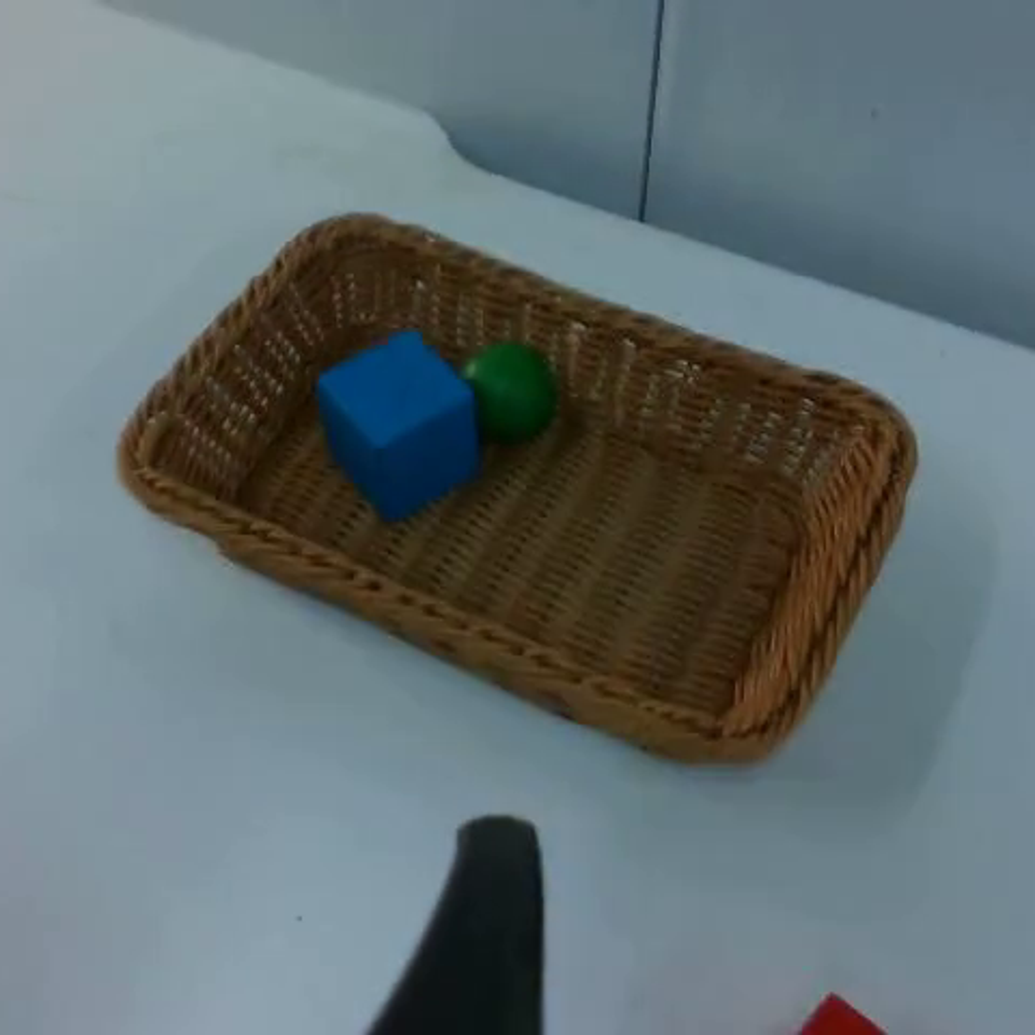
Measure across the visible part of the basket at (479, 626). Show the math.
Actual size ≈ 29.9 cm
Edges: (212, 323), (854, 615)
Size in the image = √((854 − 212)² + (615 − 323)²) = 705 px
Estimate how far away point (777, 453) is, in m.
0.57
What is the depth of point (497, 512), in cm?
58.0
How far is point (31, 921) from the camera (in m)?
0.49
